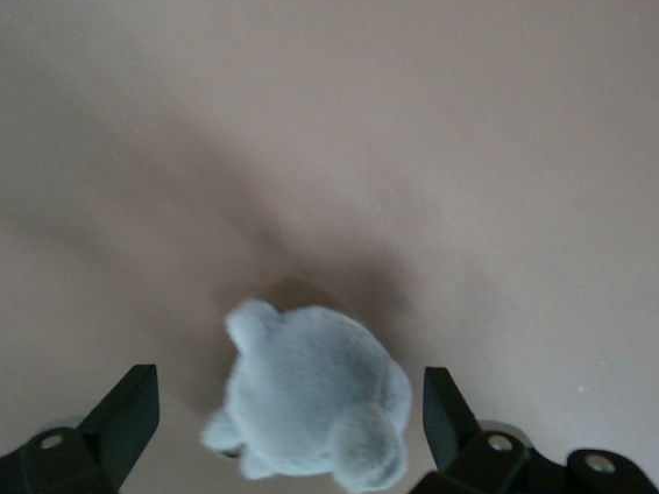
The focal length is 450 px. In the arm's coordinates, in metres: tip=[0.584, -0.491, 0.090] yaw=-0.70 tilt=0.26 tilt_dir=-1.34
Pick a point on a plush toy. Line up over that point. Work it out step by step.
Plush toy: pixel (319, 397)
Where the gripper would land: (276, 336)
Error right in the image ≈ 0.014 m
Error up in the image ≈ -0.018 m
Image right, in the arm's axes = (cos(yaw), sin(yaw)) = (cos(-0.70), sin(-0.70)) = (0.765, -0.644)
Image up, in the arm's axes = (-sin(yaw), cos(yaw)) = (0.644, 0.765)
Move = error right × image right + error up × image up = 0.014 × (0.765, -0.644) + (-0.018) × (0.644, 0.765) = (-0.001, -0.023) m
New position = tip + move = (0.584, -0.491) + (-0.001, -0.023) = (0.583, -0.514) m
Distance to move = √((-0.001)² + (-0.023)²) = 0.023 m
Already lined up (within 0.02 m)? 0.023 ≥ 0.02, so no
